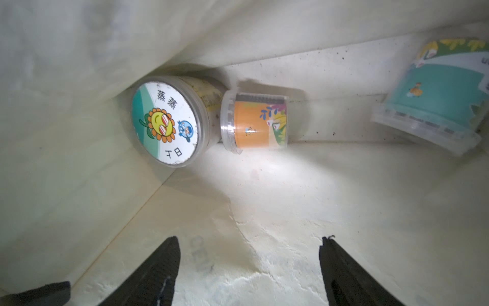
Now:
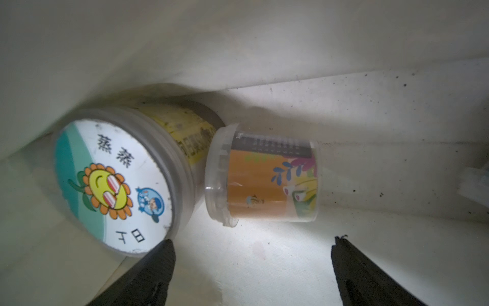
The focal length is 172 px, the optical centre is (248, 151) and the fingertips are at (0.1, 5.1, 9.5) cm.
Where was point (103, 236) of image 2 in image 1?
[157, 154]
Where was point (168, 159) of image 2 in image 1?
[195, 104]
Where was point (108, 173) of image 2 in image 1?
[162, 113]
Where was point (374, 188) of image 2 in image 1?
[329, 129]
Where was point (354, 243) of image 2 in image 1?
[315, 163]
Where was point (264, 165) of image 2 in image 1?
[255, 108]
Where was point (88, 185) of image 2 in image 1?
[150, 122]
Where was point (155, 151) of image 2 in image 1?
[188, 98]
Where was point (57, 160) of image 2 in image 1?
[133, 108]
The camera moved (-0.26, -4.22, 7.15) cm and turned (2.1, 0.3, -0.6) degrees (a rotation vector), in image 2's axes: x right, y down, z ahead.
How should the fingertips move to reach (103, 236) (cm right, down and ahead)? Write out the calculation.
In image 1: (157, 154)
Lens distortion: small
Without the rotation = (157, 154) rotated by (-2.1, -0.3, 0.6) degrees = (156, 159)
Shift in y = 159 - 236 = -77 px
Pixels from centre = 159 - 151 = 8 px
Depth = (focal length * move down - pixels from centre * move ahead) / shift = (172 * (-4.22) - 8 * 7.15) / (-77) = (-725.84 - 57.2) / (-77) = -783.04 / (-77) = 10.2 cm
Right of the camera ≈ -8.7 cm
Down from the camera ≈ 4.7 cm
From the fingertips = (right, down, depth) - fingertips = (-8.7, 4.7, 10.2) - (0.1, 5.1, 9.5) = (-8.8, -0.4, 0.7) cm
Would closing now pinch that exact spot? no
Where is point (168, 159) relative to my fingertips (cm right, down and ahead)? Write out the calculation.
In image 1: (195, 104)
Lens distortion: small, but non-square pixels can throw off triangulation
Estimated depth ≈ 9.6 cm
Right of the camera = (x - centre x) * depth / focal length = (168 - 248) * 9.6 / 172 = -4.5 cm
Down from the camera = (y - centre y) * depth / focal length = (159 - 151) * 9.6 / 172 = 0.4 cm
From the fingertips = (right, down, depth) - fingertips = (-4.5, 0.4, 9.6) - (0.1, 5.1, 9.5) = (-4.6, -4.7, 0.1) cm
Would closing now pinch that exact spot? no
